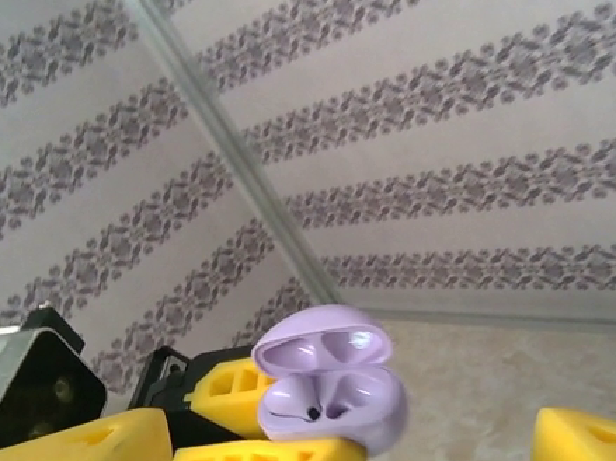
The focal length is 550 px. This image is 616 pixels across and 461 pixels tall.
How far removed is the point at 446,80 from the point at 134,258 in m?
0.511

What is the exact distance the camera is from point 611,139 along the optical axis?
54.0 centimetres

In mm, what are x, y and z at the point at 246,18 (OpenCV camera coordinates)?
(-84, -290, 759)

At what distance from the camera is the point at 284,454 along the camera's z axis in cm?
17.7

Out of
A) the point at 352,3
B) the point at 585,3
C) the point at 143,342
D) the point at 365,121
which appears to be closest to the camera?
the point at 585,3

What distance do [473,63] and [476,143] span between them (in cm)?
10.1

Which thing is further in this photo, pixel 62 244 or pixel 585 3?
pixel 62 244

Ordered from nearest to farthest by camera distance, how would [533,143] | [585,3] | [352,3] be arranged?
[585,3] < [533,143] < [352,3]

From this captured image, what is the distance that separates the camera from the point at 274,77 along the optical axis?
2.610ft

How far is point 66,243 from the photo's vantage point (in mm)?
774

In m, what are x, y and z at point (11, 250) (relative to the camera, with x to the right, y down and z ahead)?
(-0.377, 0.025, 0.731)

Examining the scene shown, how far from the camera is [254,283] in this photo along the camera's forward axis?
0.964 meters

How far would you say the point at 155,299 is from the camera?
2.785 feet

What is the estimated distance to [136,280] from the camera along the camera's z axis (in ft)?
2.734

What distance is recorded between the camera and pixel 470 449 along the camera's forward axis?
0.616m

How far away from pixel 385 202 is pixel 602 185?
0.312m

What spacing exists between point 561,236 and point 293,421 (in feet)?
1.866

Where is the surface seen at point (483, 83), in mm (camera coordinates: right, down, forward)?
(193, -162, 594)

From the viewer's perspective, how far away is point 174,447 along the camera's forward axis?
0.699ft

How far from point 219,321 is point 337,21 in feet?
1.661

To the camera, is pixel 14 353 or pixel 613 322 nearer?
pixel 14 353

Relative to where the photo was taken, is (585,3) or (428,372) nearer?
(585,3)

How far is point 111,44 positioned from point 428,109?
18.95 inches
